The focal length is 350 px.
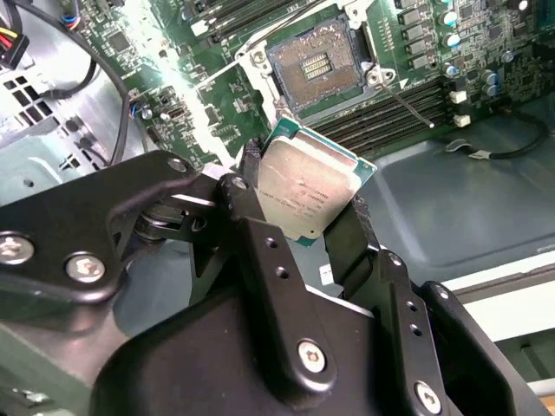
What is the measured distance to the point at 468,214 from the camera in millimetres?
210

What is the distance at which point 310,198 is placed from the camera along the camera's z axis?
15.0 centimetres

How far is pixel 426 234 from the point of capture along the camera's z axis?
213 mm

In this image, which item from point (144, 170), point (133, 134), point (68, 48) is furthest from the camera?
point (133, 134)

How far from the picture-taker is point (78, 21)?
21.8cm

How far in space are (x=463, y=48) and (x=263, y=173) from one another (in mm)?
197

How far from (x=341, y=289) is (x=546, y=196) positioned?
130mm

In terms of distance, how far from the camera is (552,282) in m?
0.164

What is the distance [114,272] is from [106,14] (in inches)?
9.22

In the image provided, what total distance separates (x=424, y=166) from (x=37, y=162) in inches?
10.45

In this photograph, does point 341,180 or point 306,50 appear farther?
point 306,50

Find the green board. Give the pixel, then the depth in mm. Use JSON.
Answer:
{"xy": [216, 96], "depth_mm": 262}

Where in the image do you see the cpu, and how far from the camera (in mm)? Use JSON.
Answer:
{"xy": [309, 186], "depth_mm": 147}

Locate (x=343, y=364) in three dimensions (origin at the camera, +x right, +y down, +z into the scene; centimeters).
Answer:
(1.5, 3.5, 7.4)

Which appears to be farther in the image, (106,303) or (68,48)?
(68,48)

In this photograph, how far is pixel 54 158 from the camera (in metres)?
0.201

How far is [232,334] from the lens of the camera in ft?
0.224

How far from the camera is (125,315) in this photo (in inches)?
10.97

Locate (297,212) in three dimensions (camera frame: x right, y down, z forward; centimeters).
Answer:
(1.0, 0.3, 15.5)
